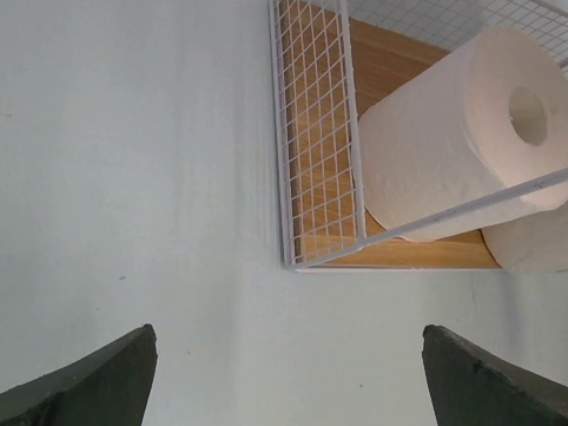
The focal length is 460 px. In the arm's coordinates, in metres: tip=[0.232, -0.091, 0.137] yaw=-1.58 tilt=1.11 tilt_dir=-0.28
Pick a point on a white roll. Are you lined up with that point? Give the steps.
White roll: at (489, 120)
Where the gripper would land if it went straight down: (180, 342)
Error right in the picture ~ 0.135 m
Error up in the picture ~ 0.116 m
Picture right, in the arm's axes = (cos(yaw), sin(yaw)) = (cos(-1.58), sin(-1.58)) = (-0.009, -1.000)
Picture up, in the arm's axes = (-sin(yaw), cos(yaw)) = (1.000, -0.009)
Move = error right * picture right + error up * picture up = 0.135 * (-0.009, -1.000) + 0.116 * (1.000, -0.009) = (0.115, -0.136) m
Target = tip + move = (0.232, -0.091) + (0.115, -0.136) = (0.347, -0.227) m
Distance to move = sqrt(0.115**2 + (-0.136)**2) = 0.178 m
Lined up (within 0.02 m)? 0.178 >= 0.02, so no
